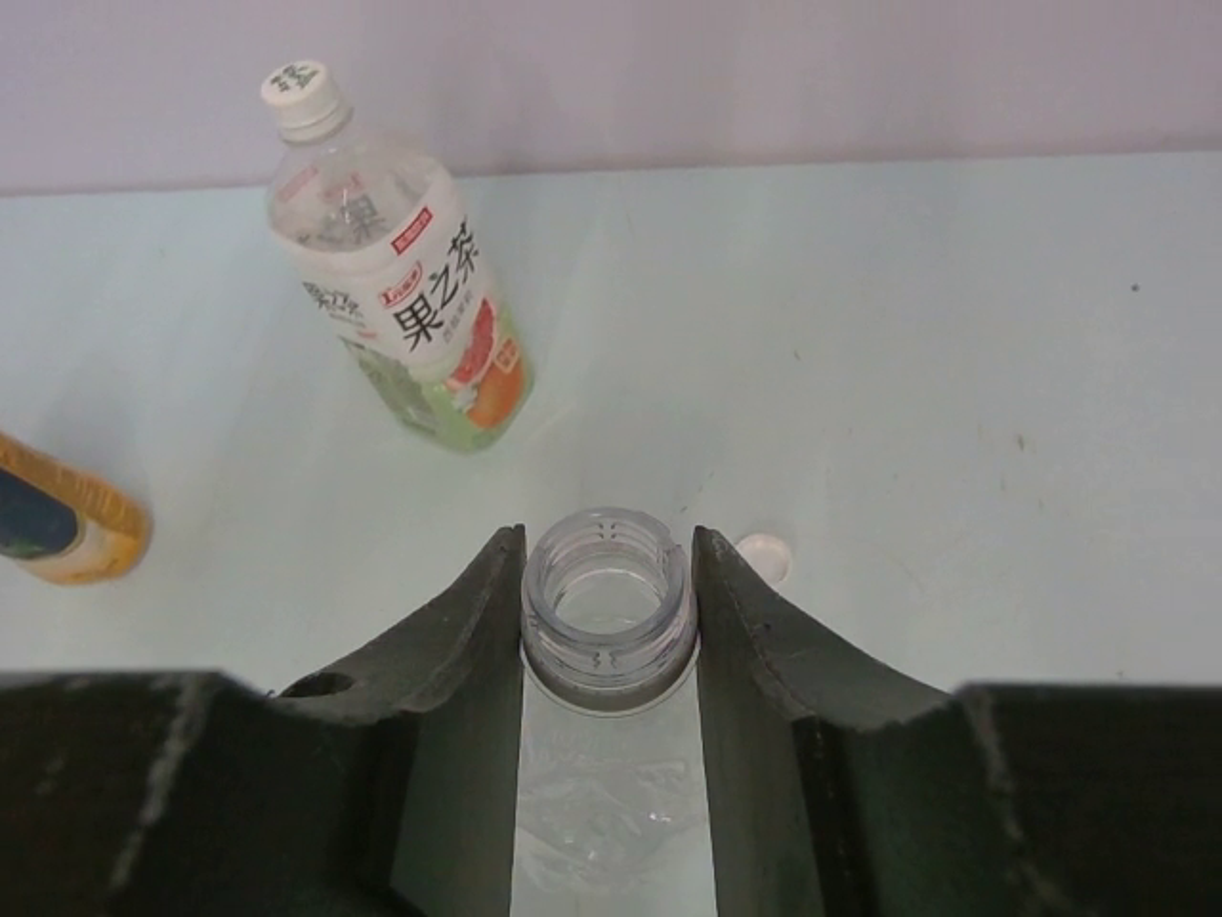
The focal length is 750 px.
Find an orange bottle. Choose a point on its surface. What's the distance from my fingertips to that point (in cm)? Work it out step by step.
Where the fingertips would meet: pixel (613, 548), depth ≈ 14.9 cm
Orange bottle: pixel (69, 526), depth ≈ 41.9 cm
Ahead = object depth - fingertip depth = 41.9 - 14.9 = 27.0 cm
Right of the fingertips ≈ -31.1 cm
Down from the fingertips ≈ 1.9 cm
Total distance = sqrt(ahead^2 + right^2 + down^2) = sqrt(27.0^2 + (-31.1)^2 + 1.9^2) = 41.2 cm
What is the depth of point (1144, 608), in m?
0.358
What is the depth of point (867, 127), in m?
0.520
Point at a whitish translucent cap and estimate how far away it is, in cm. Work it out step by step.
Pixel: (302, 96)
Edges: (286, 65), (322, 134)
Size in pixels = sqrt((322 - 286)^2 + (134 - 65)^2) = 78 px
True size ≈ 3.1 cm
Distance = focal length * true size / size in pixels = 750 * 3.1 / 78 = 29.8 cm
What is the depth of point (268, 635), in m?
0.427
